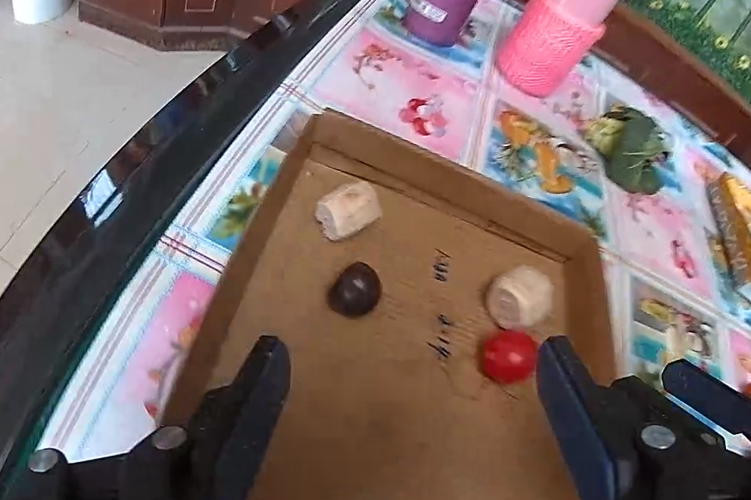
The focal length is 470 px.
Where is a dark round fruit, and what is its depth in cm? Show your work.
Location: (355, 293)
Endpoints: (340, 313), (373, 269)
Apparent size = √((373 - 340)² + (313 - 269)²) = 55 px
Real size ≈ 2.8 cm
Distance = focal length · real size / apparent size = 470 · 2.8 / 55 = 23.9 cm
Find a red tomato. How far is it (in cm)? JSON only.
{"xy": [511, 354], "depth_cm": 23.0}
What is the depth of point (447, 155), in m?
0.351
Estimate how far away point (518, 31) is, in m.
0.440
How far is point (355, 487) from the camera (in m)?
0.181
